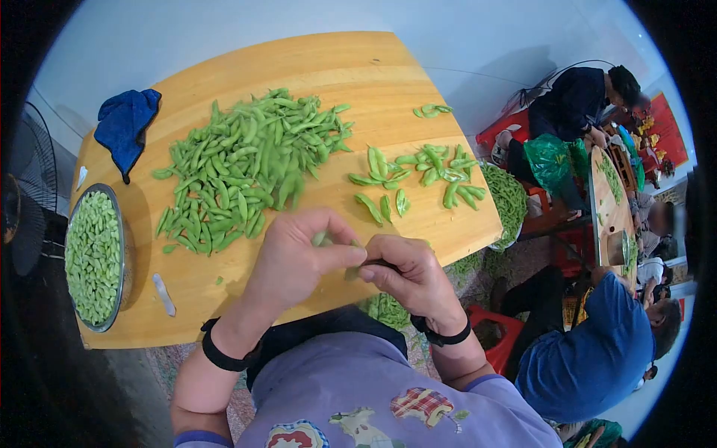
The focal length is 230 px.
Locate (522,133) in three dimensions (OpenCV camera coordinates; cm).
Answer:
(118.5, -63.6, 120.4)

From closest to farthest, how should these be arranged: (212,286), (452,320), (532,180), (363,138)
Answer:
(452,320), (212,286), (363,138), (532,180)

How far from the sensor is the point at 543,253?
117.8cm

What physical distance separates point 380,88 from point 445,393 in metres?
0.518

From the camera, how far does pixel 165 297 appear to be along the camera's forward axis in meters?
0.252

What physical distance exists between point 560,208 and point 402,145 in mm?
1291

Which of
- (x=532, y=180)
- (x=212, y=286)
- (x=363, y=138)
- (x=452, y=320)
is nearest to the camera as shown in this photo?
(x=452, y=320)

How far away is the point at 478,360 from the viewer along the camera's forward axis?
268mm

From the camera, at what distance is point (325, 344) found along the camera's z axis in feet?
1.208

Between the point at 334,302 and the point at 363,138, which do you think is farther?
the point at 363,138

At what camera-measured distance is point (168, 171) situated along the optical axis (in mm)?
293

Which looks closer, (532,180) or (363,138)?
(363,138)

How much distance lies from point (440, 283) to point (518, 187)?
3.399 ft

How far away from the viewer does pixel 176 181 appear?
304mm

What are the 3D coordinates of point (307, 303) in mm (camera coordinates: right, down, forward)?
(-64, 109, 296)

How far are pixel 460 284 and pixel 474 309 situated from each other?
16.3 centimetres

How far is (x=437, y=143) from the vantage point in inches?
15.29

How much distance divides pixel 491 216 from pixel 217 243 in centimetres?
46.2

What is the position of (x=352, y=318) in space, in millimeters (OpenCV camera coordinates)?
(-3, 206, 468)

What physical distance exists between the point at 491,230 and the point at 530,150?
0.839 m

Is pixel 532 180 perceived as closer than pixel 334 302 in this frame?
No

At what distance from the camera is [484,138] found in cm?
136.4

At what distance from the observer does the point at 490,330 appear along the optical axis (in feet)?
2.850
